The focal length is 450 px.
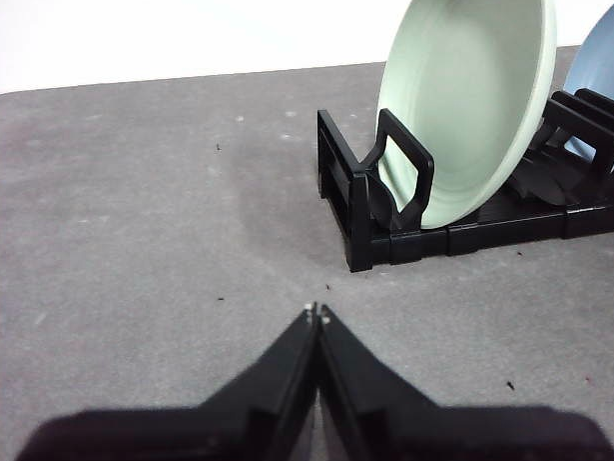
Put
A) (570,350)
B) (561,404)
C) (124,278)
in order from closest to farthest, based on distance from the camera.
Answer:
1. (561,404)
2. (570,350)
3. (124,278)

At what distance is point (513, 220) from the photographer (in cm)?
33.0

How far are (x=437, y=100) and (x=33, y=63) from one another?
600 millimetres

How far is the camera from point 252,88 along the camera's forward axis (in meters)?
0.662

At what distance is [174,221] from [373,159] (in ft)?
0.585

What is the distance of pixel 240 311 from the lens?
0.293 m

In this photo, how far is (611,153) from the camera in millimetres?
323

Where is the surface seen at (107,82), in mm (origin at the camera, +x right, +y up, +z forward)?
(-303, 225, 699)

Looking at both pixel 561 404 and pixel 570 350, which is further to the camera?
pixel 570 350

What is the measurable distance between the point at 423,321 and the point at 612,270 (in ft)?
0.474

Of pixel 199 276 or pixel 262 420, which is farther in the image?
pixel 199 276

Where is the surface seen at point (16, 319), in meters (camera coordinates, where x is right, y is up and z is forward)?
(-0.185, -0.057, 0.294)

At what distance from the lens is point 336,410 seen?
0.092m

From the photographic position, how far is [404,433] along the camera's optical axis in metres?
0.053

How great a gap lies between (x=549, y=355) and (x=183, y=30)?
0.650m

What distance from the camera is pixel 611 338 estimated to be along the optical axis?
0.262 m

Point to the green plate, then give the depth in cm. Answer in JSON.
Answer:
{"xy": [470, 99], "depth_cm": 32.8}

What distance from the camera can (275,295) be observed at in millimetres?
305
